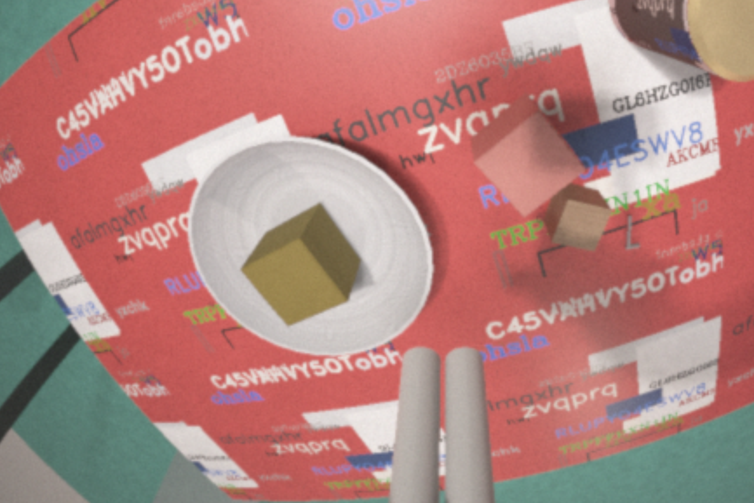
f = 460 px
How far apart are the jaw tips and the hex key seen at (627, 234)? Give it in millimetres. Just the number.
298
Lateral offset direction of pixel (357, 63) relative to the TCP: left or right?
left
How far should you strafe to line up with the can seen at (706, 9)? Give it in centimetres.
right by 11.8
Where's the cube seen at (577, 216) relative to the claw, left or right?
right
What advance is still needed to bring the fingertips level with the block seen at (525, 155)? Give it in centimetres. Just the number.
18.9
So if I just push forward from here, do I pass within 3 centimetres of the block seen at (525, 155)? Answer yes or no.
no
